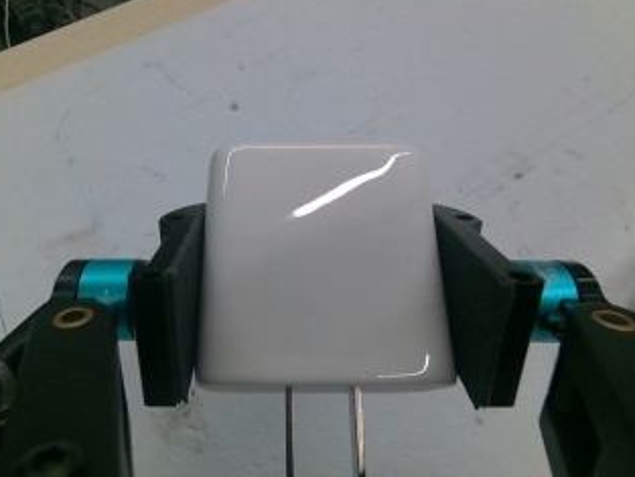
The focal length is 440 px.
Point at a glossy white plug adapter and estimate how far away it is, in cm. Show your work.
Pixel: (325, 309)
Edges: (205, 267), (439, 267)
Apparent size = 439 - 205 = 234 px
Physical size: about 4.7 cm
Distance = focal length * physical size / apparent size = 440 * 4.7 / 234 = 8.8 cm
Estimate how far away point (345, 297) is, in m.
0.087
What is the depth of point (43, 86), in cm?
26.5
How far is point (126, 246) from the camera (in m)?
0.204
